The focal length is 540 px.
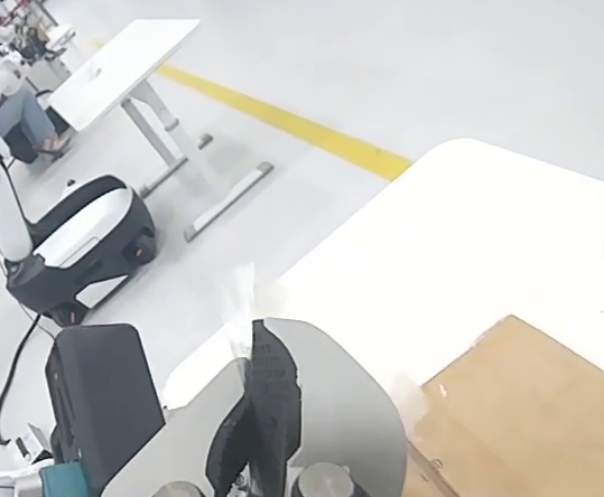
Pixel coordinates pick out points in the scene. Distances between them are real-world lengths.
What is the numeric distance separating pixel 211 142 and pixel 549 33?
1577 mm

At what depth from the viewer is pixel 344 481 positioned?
8.2 cm

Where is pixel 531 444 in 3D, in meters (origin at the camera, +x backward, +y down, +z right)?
(-0.317, 0.117, 0.138)

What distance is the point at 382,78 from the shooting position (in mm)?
2446

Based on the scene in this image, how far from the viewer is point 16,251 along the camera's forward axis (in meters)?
2.21

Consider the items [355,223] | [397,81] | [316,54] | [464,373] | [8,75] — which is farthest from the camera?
[316,54]

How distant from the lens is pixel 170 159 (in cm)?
278.8

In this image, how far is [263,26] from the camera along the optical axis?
3.70 meters

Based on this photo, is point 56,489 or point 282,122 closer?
point 56,489

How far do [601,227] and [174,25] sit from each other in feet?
6.33

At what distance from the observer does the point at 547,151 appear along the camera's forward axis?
1.67 m

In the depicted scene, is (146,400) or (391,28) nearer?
(146,400)

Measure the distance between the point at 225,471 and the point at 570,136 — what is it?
5.868 feet

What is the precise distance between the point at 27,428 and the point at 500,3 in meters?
2.58

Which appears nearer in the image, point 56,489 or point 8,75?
point 56,489

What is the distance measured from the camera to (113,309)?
2.22 metres

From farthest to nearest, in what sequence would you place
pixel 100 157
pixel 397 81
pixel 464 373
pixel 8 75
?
pixel 100 157, pixel 397 81, pixel 8 75, pixel 464 373

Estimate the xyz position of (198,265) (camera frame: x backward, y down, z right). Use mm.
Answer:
(-2138, 68, -421)

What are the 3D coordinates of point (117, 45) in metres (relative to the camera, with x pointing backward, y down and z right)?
(-2.448, -0.864, -0.807)

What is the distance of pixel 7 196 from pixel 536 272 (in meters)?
2.11

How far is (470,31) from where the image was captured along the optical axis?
92.99 inches

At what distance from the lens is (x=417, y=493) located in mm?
327

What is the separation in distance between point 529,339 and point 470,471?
0.10 m
